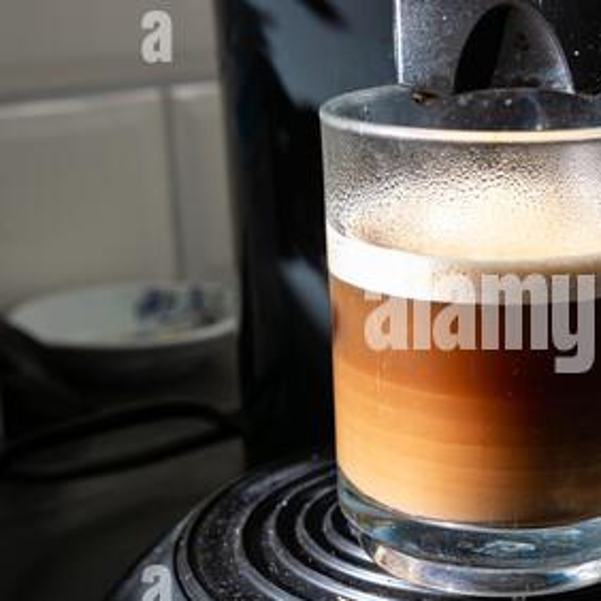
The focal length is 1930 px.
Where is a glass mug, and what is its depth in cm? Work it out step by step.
Pixel: (529, 329)
Opposite edges: (508, 593), (550, 94)
Size in pixels = √((550 − 508)² + (593 − 94)²) = 501 px
Real size ≈ 10.5 cm
Distance = focal length × real size ÷ size in pixels = 1930 × 10.5 ÷ 501 = 40.4 cm
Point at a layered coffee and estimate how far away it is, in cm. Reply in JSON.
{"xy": [491, 380], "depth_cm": 39.7}
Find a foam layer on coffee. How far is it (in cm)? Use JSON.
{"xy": [497, 248], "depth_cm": 39.6}
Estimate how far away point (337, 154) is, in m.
0.418
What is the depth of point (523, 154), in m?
0.390
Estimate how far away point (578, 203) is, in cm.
40.2
